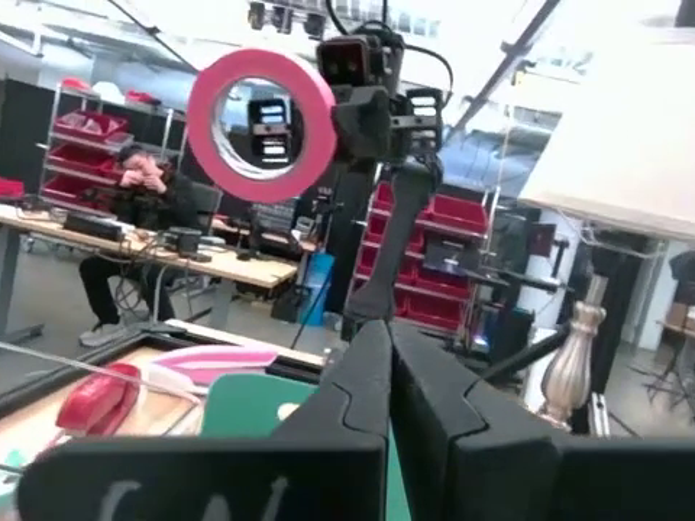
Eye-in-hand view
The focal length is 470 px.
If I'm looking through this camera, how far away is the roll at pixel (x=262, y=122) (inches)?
Roughly 17.6 in.
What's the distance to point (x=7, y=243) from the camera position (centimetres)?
It's about 263.2 cm away.
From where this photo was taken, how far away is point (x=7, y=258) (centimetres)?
It's 266.0 cm away.
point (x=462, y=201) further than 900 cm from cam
no
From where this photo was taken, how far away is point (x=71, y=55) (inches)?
Somewhere near 209.0 in.
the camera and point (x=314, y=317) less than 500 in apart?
yes
